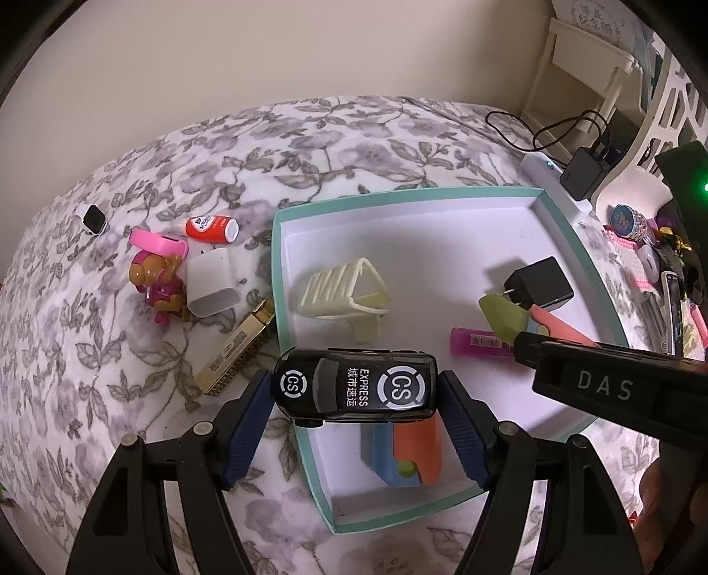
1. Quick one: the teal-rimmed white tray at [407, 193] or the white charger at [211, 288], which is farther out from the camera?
teal-rimmed white tray
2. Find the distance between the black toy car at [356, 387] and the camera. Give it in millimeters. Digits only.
100
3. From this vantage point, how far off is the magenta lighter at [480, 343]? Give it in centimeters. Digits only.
17.8
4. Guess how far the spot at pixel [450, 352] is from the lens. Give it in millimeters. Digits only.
186
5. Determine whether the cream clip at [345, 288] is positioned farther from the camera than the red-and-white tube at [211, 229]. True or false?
false
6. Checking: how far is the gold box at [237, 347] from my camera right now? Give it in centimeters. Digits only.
16.9
